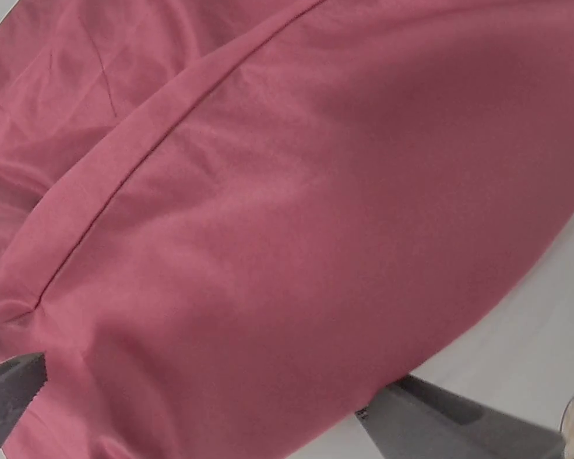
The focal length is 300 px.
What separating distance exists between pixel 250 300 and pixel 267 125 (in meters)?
0.053

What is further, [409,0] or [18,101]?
[18,101]

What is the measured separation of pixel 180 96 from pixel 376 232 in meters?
0.072

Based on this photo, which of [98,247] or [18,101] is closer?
[98,247]

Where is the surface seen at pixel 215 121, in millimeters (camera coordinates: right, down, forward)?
(-21, -34, 90)

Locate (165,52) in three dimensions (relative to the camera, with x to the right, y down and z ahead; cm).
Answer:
(-5.0, -8.1, 11.5)

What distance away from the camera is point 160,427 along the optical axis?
0.245 ft

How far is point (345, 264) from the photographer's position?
3.36 inches

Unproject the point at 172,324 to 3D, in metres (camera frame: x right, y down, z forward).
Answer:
(-0.033, 0.030, 0.086)

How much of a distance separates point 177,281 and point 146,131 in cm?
5.0

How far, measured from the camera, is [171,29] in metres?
0.116

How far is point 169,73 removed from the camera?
0.114 meters

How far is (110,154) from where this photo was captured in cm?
8.9

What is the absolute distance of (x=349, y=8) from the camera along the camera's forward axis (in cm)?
10.0

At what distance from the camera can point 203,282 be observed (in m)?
0.087

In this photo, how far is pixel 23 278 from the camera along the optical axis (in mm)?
91

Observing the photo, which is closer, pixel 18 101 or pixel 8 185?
pixel 8 185

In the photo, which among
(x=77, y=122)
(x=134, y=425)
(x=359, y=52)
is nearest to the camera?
(x=134, y=425)

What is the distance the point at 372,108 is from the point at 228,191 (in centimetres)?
5.1

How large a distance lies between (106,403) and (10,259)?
0.072 m

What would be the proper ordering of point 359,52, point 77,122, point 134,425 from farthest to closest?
1. point 77,122
2. point 359,52
3. point 134,425

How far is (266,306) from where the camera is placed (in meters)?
0.086

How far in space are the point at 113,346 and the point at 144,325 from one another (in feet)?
0.046
